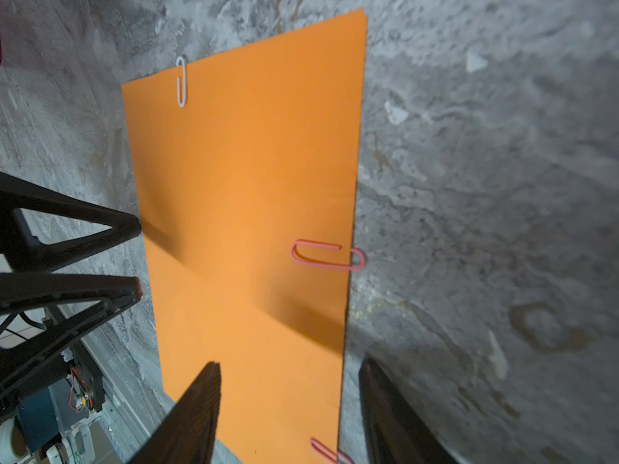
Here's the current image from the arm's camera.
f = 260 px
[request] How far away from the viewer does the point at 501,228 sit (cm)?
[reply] About 7.0 centimeters
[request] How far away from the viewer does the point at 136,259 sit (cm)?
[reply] About 19.0 centimeters
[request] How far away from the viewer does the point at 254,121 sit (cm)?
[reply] About 10.3 centimeters
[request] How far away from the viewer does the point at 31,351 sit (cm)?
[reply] About 10.6 centimeters
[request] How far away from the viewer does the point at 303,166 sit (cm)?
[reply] About 9.6 centimeters
